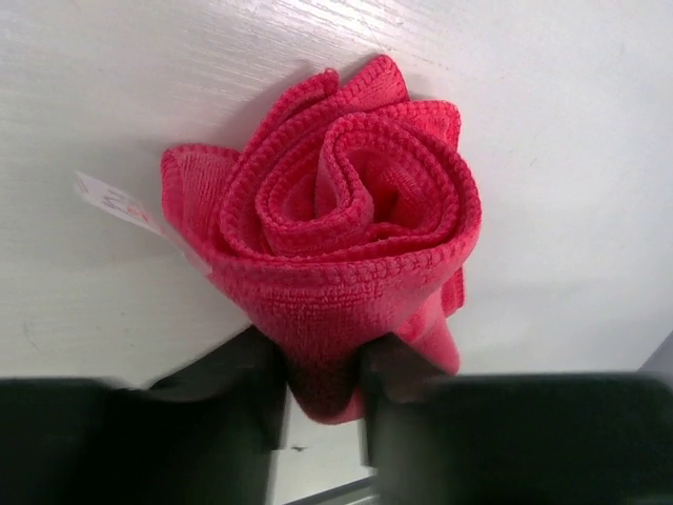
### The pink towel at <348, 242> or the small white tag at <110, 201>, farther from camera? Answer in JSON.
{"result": "small white tag"}

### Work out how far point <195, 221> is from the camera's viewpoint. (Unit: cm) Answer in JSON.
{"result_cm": 11.6}

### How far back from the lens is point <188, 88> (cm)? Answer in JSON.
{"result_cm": 12.5}

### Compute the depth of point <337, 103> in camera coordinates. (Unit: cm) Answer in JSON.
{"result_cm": 13.0}

